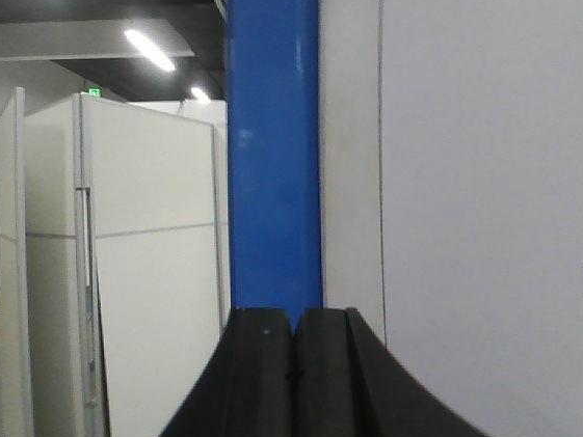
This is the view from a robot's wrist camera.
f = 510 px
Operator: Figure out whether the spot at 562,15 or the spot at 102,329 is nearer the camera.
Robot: spot at 562,15
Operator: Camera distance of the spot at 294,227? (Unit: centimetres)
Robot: 27.5
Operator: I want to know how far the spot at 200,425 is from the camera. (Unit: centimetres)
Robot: 7.8
